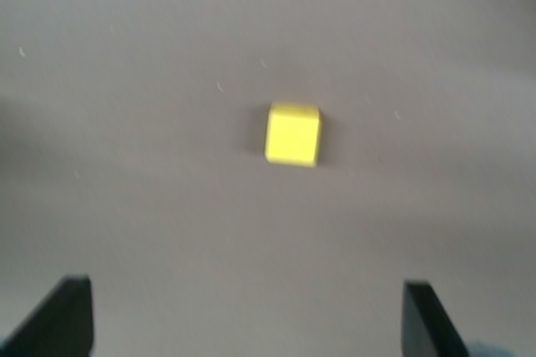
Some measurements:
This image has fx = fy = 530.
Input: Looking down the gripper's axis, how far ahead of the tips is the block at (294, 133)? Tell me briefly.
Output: Looking down the gripper's axis, the fingertips are behind the block at (294, 133) by 362 mm.
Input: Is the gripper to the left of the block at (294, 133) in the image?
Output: yep
